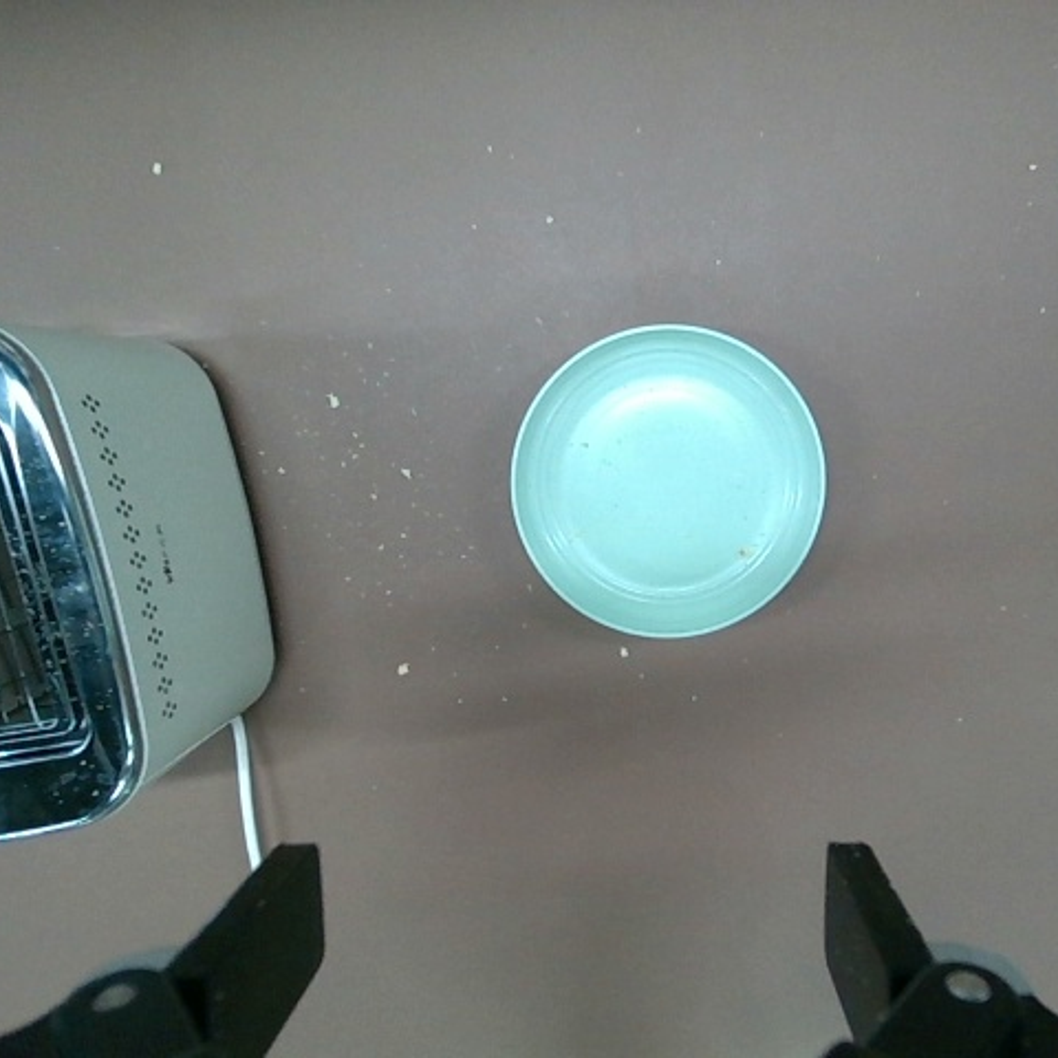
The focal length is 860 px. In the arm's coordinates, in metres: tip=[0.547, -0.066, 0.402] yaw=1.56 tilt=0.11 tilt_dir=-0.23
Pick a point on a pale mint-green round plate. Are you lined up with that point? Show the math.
Pale mint-green round plate: pixel (671, 457)
Spot straight below the gripper: (629, 515)
Gap right in the picture ≈ 0.028 m
Gap up in the picture ≈ 0.037 m
Picture right, in the arm's axes = (cos(yaw), sin(yaw)) = (cos(1.56), sin(1.56)) = (0.011, 1.000)
Picture up, in the arm's axes = (-sin(yaw), cos(yaw)) = (-1.000, 0.011)
Move = gap right × picture right + gap up × picture up = 0.028 × (0.011, 1.000) + 0.037 × (-1.000, 0.011) = (-0.037, 0.028) m
New position = tip + move = (0.547, -0.066) + (-0.037, 0.028) = (0.510, -0.038) m
Length of the move = √((-0.037)² + 0.028²) = 0.046 m
Lined up (within 0.02 m)? 0.046 ≥ 0.02, so no
